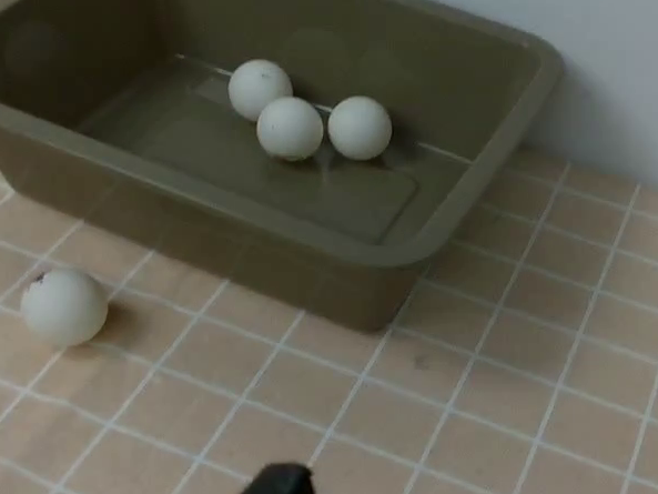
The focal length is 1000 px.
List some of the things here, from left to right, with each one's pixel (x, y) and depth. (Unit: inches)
white ball: [63, 306]; 19.7 in
white ball: [253, 86]; 25.2 in
white ball: [290, 128]; 23.9 in
white ball: [358, 128]; 24.5 in

